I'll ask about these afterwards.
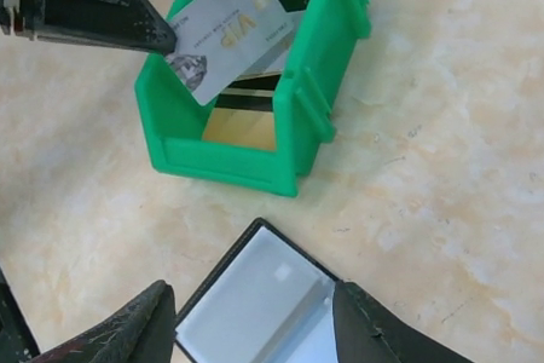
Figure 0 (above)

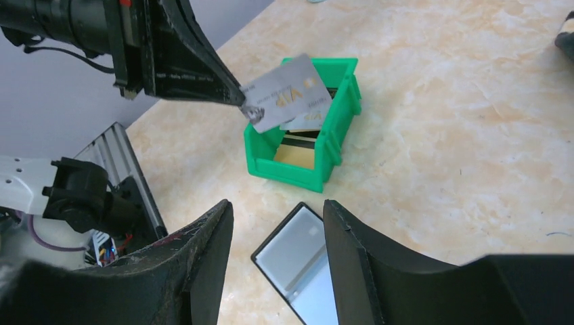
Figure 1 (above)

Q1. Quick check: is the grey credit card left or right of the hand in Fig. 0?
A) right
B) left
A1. B)

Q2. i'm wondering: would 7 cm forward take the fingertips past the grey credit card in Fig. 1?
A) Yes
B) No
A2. B)

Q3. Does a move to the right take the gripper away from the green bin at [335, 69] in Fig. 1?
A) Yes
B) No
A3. B)

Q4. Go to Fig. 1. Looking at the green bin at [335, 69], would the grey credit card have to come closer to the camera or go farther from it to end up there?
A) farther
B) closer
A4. A)

